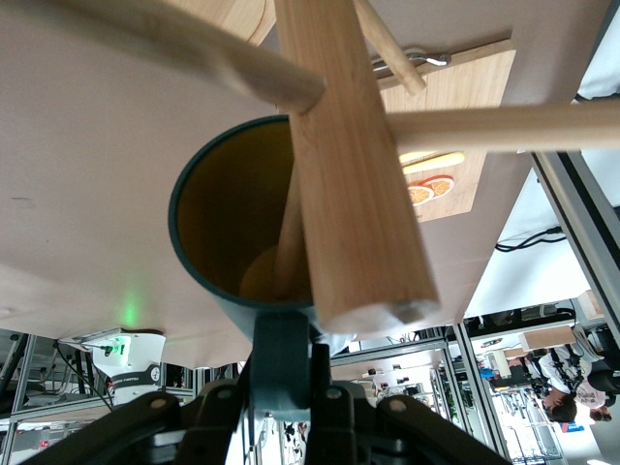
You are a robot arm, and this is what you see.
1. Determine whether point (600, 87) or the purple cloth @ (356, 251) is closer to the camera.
I don't see the purple cloth anywhere in the frame.
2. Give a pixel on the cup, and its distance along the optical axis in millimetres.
(242, 227), 178 mm
